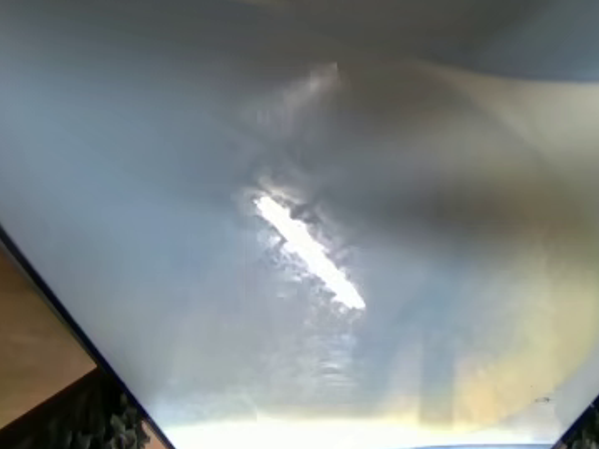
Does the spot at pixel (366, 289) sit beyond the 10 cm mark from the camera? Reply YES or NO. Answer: NO.
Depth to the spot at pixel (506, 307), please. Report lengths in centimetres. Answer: Its depth is about 7 cm.
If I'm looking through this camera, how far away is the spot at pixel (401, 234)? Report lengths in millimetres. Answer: It's about 64 mm away.
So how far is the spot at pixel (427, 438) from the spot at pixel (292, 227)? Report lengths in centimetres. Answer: roughly 5 cm
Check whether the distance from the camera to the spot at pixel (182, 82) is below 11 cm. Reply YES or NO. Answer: YES.
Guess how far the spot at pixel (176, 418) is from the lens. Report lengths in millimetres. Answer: Estimated at 95 mm.
